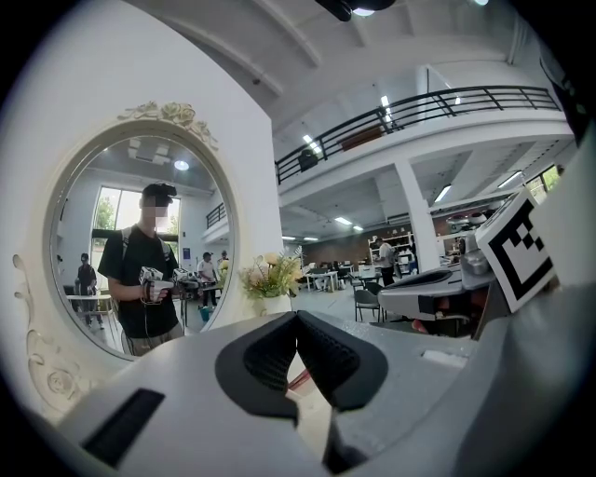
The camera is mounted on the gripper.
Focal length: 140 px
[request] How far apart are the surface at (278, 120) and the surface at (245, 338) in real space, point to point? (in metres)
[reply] 4.77 m.
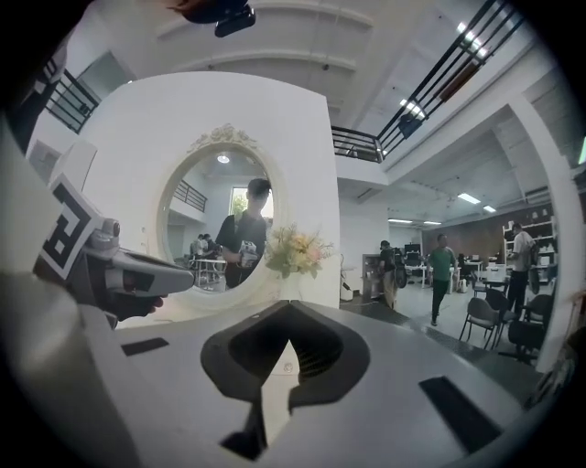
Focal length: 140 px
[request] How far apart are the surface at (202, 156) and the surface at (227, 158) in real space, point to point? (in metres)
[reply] 0.12 m.
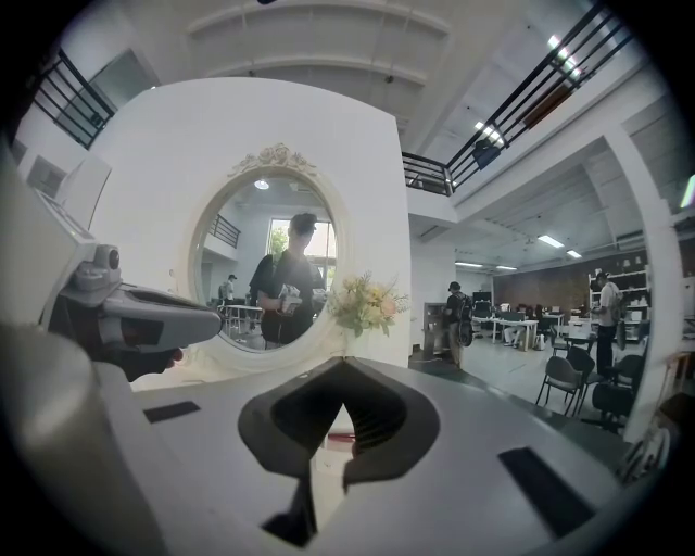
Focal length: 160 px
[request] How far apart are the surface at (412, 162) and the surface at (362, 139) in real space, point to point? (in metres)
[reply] 2.83 m.
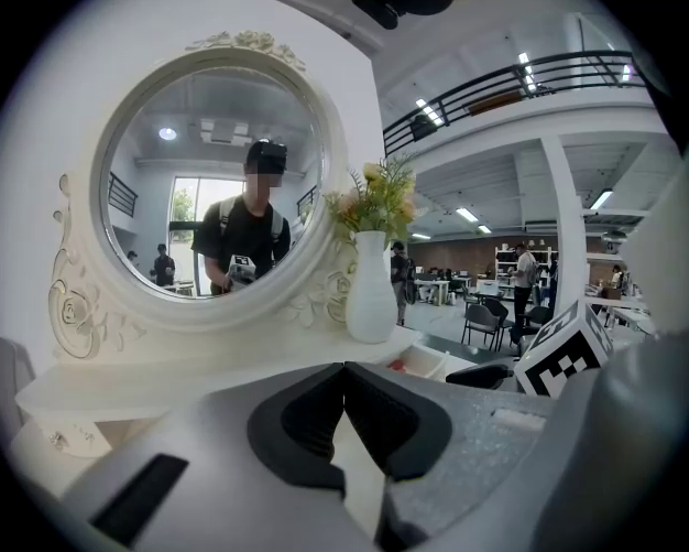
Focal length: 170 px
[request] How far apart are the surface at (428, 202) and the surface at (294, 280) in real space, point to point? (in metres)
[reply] 4.12 m.
